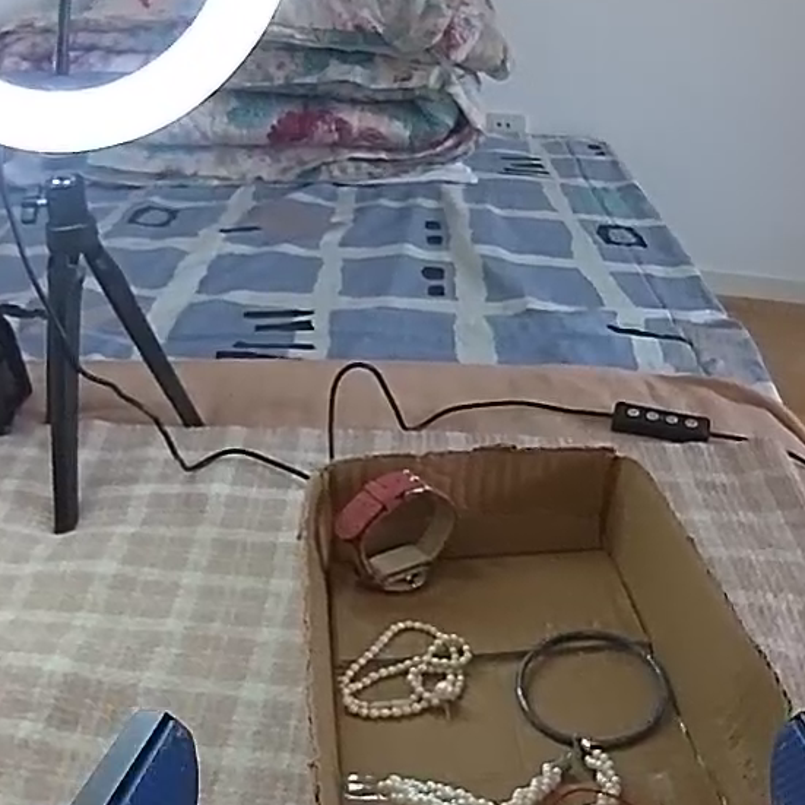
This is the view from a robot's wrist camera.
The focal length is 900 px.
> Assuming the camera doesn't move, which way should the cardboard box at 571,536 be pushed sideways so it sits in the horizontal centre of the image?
left
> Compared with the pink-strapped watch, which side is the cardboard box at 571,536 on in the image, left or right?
right
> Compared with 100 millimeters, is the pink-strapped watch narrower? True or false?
true
